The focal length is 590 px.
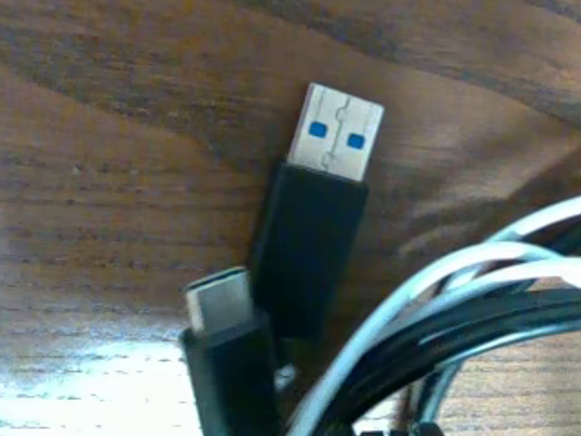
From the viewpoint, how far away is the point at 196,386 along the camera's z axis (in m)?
0.095

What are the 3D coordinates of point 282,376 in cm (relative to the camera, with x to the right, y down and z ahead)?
(-0.1, 2.7, 10.1)

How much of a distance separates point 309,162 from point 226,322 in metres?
0.028

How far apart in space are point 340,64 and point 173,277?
0.139ft

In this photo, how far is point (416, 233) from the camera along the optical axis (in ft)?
0.334

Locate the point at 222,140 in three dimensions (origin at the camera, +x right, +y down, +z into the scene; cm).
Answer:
(-1.0, -1.1, 9.2)

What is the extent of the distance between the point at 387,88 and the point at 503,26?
2.2 cm

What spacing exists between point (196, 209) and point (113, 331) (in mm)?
24

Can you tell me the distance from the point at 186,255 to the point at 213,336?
14 mm

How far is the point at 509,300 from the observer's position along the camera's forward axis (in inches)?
3.83

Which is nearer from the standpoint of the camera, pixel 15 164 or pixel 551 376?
pixel 15 164

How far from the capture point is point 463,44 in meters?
0.093

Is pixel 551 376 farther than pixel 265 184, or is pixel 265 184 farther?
pixel 551 376

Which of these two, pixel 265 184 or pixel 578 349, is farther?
pixel 578 349

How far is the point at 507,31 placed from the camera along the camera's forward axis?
9.3 centimetres

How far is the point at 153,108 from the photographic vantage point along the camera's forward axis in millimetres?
89

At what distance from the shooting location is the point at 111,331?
3.90 inches

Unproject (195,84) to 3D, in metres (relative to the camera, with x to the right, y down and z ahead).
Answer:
(-0.013, -0.019, 0.089)

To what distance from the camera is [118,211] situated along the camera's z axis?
93mm

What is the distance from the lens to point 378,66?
9.2 centimetres
